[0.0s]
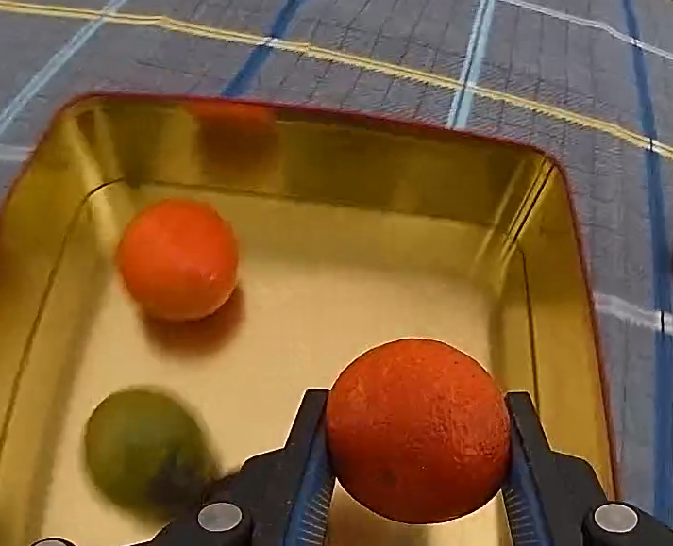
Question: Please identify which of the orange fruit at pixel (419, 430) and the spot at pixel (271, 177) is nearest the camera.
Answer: the orange fruit at pixel (419, 430)

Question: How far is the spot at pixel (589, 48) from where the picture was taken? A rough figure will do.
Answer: 311 mm

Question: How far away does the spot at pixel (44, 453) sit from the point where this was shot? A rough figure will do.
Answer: 165 mm

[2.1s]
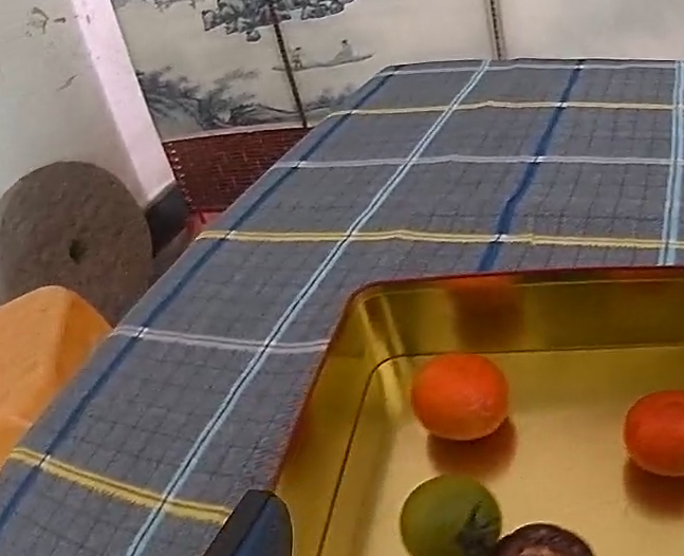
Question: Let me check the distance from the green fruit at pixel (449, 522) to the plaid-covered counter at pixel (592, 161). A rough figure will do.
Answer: 325 mm

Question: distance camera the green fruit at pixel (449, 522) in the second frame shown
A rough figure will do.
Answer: 208 mm

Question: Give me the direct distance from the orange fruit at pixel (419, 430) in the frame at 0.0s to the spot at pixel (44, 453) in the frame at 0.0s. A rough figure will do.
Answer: 133 mm

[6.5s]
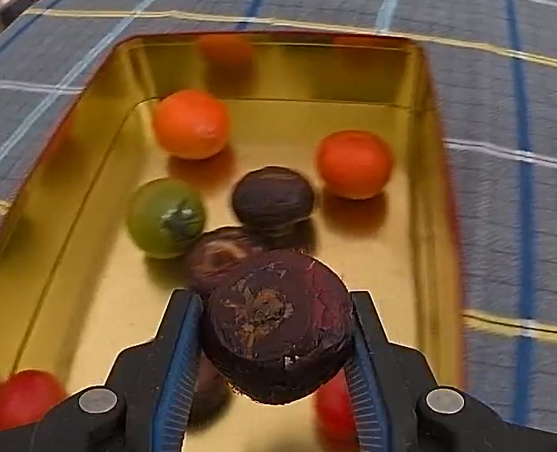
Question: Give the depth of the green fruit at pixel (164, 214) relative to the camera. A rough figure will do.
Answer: 212 mm

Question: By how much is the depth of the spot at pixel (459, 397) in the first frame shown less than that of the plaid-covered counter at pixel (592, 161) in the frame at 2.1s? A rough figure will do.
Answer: 344 mm

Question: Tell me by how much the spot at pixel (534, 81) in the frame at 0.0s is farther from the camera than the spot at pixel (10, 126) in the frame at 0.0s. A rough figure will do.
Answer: 44 mm

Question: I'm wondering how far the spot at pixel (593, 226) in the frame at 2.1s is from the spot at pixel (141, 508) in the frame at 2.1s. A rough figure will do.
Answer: 303 mm

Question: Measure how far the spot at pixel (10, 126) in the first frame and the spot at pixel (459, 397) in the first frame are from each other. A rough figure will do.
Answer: 244 mm

